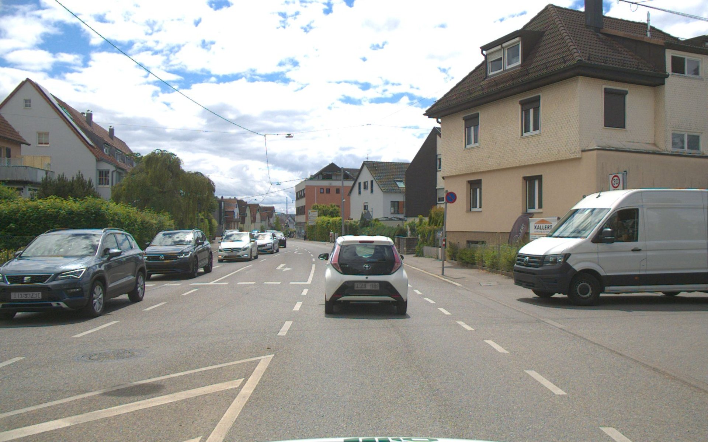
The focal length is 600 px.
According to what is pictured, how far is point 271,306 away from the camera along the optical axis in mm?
12122

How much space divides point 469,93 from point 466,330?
19.1 metres

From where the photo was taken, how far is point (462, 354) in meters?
7.22

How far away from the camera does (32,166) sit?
4102 cm

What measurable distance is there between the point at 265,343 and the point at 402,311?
12.2 ft

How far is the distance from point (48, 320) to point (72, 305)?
0.52 meters

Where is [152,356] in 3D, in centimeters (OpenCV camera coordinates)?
(-243, 156, 700)

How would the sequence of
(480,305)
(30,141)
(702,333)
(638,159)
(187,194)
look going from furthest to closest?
(30,141)
(187,194)
(638,159)
(480,305)
(702,333)

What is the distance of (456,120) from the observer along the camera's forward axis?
28100 mm

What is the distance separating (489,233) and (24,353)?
21275mm

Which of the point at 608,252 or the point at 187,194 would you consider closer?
the point at 608,252

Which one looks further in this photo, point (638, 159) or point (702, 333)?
point (638, 159)

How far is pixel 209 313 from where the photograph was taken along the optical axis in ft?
36.3

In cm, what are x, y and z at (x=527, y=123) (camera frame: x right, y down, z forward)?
(673, -359, 2385)

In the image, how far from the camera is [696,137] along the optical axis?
75.8ft

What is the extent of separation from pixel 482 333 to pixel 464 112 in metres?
19.7

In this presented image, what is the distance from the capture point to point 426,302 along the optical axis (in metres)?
13.3

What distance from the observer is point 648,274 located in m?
13.2

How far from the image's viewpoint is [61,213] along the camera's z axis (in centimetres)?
2477

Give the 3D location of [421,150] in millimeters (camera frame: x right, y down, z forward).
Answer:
(5757, -6031, 55796)

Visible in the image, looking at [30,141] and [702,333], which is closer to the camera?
[702,333]

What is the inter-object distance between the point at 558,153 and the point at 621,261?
31.5 ft

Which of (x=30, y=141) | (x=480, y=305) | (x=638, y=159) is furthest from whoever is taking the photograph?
(x=30, y=141)
